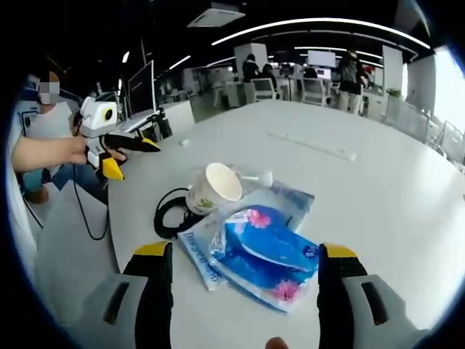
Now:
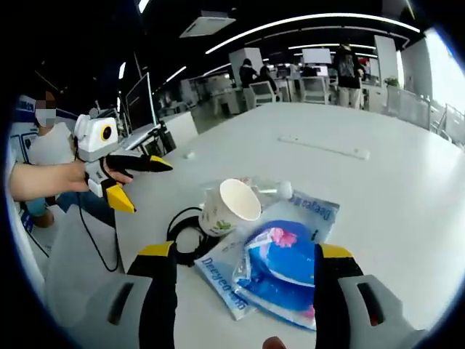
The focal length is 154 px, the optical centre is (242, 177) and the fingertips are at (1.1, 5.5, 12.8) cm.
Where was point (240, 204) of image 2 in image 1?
[223, 185]
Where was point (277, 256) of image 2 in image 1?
[251, 235]
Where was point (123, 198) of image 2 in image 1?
[115, 168]
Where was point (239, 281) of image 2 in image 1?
[214, 254]
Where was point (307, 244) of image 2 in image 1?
[281, 228]
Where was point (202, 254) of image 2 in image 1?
[185, 228]
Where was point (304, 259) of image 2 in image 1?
[277, 241]
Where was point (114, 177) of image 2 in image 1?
[110, 152]
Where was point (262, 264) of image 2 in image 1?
[236, 239]
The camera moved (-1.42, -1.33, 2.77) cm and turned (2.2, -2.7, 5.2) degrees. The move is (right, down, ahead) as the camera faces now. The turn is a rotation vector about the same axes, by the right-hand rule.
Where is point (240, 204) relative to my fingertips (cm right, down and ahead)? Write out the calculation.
Match in image 1: (223, 185)
Lens distortion: small
Without the rotation = (223, 185) rotated by (-2.2, 2.7, -5.2) degrees = (231, 192)
Disparity in y = 192 − 204 = -12 px
Pixels from centre = 192 − 177 = 15 px
Depth = (focal length × move down − pixels from centre × move ahead) ÷ disparity = (154 × (-1.33) − 15 × 2.77) ÷ (-12) = (-204.82 − 41.55) ÷ (-12) = -246.37 ÷ (-12) = 20.5 cm
Right of the camera = (x − centre x) × depth ÷ focal length = (240 − 242) × 20.5 ÷ 154 = -0.3 cm
Down from the camera = (y − centre y) × depth ÷ focal length = (204 − 177) × 20.5 ÷ 154 = 3.6 cm
From the fingertips = (right, down, depth) − fingertips = (-0.3, 3.6, 20.5) − (1.1, 5.5, 12.8) = (-1.4, -1.9, 7.7) cm
Would closing now pinch that exact spot? no
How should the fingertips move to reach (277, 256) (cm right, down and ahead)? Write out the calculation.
Match in image 1: (251, 235)
Lens distortion: too large to triangulate
Depth ≈ 16.8 cm
Right of the camera ≈ 4.3 cm
Down from the camera ≈ 9.7 cm
From the fingertips = (right, down, depth) − fingertips = (4.3, 9.7, 16.8) − (1.1, 5.5, 12.8) = (3.2, 4.2, 4.0) cm
Would closing now pinch that exact spot? no
